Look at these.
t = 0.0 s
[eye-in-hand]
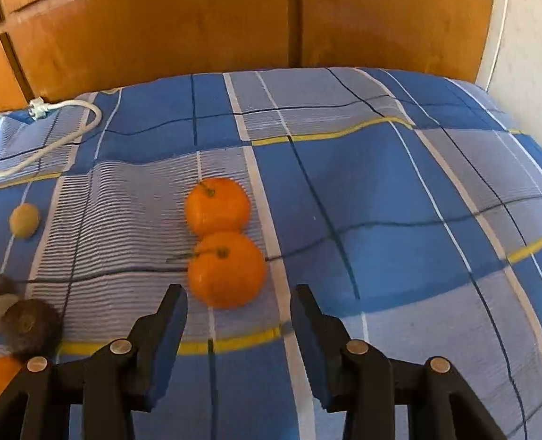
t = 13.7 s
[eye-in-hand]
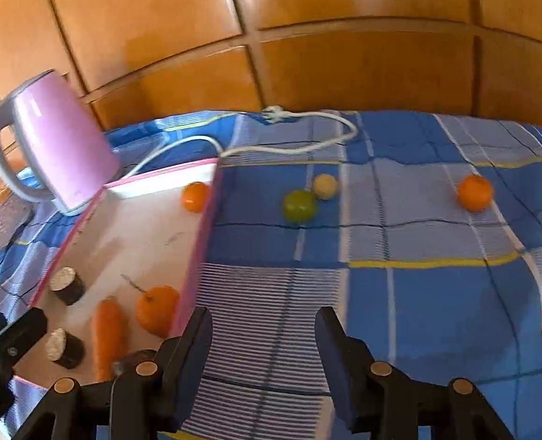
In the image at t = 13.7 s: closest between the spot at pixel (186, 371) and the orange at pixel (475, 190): the spot at pixel (186, 371)
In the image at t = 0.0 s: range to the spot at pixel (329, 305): 13.6 cm
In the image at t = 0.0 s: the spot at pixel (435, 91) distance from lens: 31.5 cm
